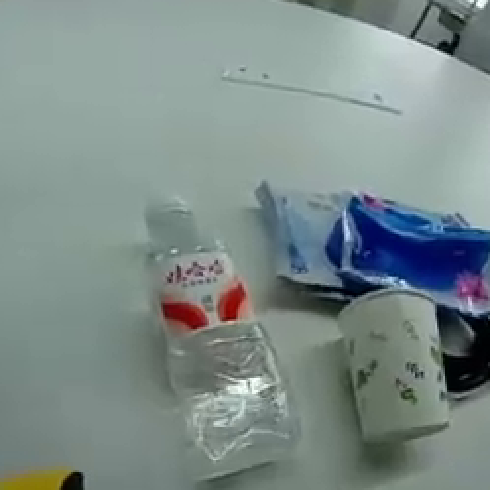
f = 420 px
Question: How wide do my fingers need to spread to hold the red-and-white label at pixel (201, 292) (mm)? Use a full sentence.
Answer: To grasp the red-and-white label at pixel (201, 292), the gripper must open about 44 millimeters.

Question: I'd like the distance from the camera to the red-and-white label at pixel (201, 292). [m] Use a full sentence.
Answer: The red-and-white label at pixel (201, 292) has a depth from the camera of 0.209 meters.

